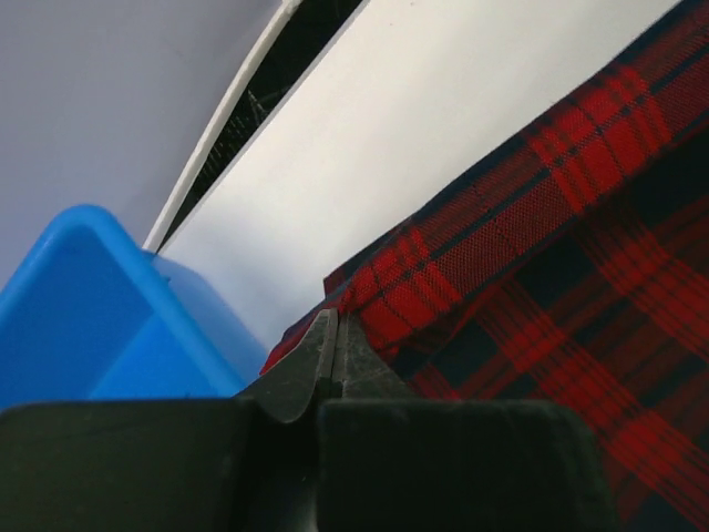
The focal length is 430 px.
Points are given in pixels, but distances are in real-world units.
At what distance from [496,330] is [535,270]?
50 millimetres

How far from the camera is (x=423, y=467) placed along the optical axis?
3.1cm

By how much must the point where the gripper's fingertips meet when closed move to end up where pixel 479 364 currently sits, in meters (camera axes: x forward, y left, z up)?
(0.150, -0.090, -0.047)

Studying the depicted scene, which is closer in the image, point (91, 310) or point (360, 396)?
point (360, 396)

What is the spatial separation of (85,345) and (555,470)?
0.483 m

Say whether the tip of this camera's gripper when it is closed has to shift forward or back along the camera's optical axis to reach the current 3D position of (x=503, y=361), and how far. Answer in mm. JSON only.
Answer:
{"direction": "forward", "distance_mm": 148}

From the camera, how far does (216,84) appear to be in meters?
0.428

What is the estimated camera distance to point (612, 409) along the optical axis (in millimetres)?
282

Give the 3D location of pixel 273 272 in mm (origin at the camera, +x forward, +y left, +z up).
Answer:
(402, 78, 0)

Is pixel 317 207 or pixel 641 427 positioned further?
pixel 317 207

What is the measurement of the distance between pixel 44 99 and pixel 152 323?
21.8 cm

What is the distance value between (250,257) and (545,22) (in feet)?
1.051

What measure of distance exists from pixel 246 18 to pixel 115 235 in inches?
9.75

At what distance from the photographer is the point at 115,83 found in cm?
35.5

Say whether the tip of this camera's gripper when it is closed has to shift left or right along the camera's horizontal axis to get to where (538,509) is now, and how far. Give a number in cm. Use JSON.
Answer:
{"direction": "right", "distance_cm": 1.8}

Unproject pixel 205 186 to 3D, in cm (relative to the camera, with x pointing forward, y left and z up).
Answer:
(46.2, 16.3, 9.1)

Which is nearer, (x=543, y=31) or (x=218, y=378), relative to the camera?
(x=218, y=378)

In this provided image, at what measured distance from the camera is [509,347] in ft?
0.980

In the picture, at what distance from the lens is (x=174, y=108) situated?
41.1cm

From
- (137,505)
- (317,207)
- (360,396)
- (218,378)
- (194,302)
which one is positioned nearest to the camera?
(137,505)

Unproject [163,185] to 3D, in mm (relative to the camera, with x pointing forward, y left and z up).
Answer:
(464, 209, 93)

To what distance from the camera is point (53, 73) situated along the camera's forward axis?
316mm

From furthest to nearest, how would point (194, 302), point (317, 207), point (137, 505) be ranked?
point (317, 207), point (194, 302), point (137, 505)

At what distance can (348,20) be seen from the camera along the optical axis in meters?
0.418

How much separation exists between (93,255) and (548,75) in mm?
399

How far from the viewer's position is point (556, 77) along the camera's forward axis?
0.334 meters

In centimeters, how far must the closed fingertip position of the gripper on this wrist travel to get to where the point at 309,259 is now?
24.5
